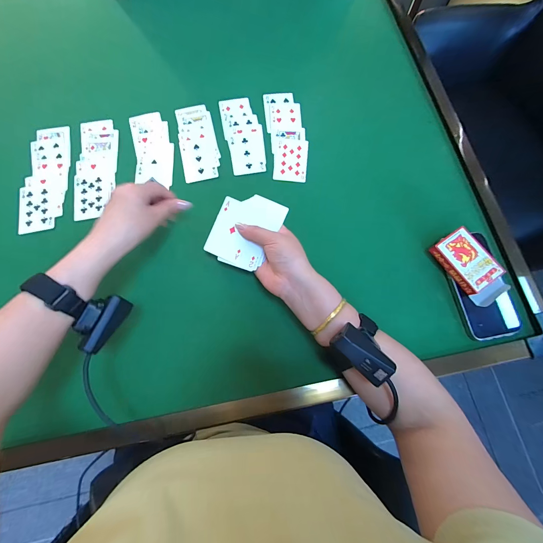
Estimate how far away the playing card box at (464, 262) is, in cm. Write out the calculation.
Edge pixels: (445, 236), (498, 296)
Real size: about 12.2 cm
Apparent size = sqrt((498 - 445)^2 + (296 - 236)^2) = 80 px
Focal length: about 270 px
Depth = focal length * real size / apparent size = 270 * 12.2 / 80 = 41.2 cm
